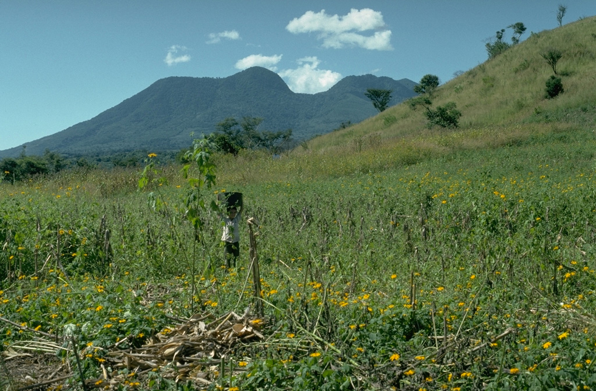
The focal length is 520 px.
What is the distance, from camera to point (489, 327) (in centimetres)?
339

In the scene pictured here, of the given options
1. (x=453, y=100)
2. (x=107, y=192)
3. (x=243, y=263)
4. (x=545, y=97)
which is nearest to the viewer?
(x=243, y=263)

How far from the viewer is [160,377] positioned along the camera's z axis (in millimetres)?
2998

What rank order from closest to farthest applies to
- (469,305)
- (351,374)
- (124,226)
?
(351,374) < (469,305) < (124,226)

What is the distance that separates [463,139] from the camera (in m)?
21.1

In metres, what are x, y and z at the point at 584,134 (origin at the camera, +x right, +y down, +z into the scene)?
(11.46, -2.43, 20.62)

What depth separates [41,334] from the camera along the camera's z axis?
3895 mm

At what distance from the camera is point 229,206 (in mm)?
5566

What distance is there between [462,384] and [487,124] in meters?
28.5

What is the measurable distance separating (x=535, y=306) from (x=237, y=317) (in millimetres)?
2273

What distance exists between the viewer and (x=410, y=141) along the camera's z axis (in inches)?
878

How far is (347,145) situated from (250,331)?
63.1 ft

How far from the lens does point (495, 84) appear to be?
39.7 m

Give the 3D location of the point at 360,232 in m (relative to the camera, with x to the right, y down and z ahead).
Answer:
(0.79, 0.47, 6.52)

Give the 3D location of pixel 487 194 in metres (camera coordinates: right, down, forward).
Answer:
(3.20, -0.02, 8.71)

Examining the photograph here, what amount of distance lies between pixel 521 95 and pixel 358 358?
3567 cm

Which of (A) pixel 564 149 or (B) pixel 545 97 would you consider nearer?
(A) pixel 564 149

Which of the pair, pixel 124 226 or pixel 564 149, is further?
pixel 564 149

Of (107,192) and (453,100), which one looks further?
(453,100)

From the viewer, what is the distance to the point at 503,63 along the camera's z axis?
43469 mm

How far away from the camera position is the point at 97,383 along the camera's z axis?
3137mm

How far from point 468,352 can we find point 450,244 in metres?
3.33

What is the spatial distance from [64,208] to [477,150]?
14.9 metres
